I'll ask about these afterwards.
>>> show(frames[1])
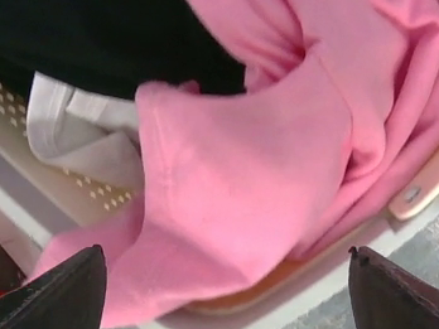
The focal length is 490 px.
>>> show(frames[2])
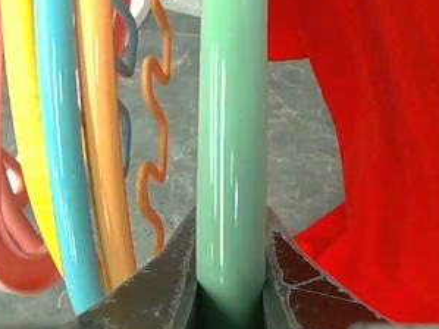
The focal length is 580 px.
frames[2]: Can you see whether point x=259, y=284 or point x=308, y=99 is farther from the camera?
I'd go with point x=308, y=99.
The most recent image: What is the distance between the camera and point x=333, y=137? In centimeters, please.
Roughly 62.3 centimeters.
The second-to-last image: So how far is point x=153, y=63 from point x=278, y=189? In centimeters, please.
9.5 centimeters
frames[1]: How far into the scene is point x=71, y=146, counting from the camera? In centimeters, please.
27.2 centimeters.
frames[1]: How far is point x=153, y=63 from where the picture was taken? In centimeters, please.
I'd say 24.7 centimeters.
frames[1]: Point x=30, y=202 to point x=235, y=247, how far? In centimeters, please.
10.2 centimeters or so.
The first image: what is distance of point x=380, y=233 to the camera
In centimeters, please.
Estimated at 19.5 centimeters.
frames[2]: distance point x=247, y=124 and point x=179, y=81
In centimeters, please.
Around 61.9 centimeters, point to point.
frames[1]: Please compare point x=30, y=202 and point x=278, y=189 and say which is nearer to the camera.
Point x=278, y=189 is closer to the camera.
